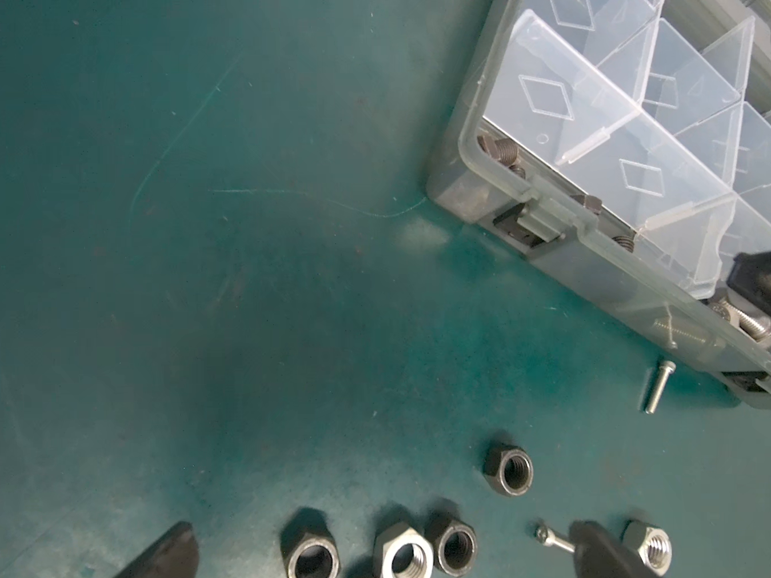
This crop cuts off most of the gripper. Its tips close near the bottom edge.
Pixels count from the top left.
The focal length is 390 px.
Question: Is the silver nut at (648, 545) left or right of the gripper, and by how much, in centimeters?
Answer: 15.1 cm right

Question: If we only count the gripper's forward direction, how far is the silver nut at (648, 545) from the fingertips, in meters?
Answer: 0.080 m

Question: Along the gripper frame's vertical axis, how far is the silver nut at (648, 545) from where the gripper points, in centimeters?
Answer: 10.9 cm down

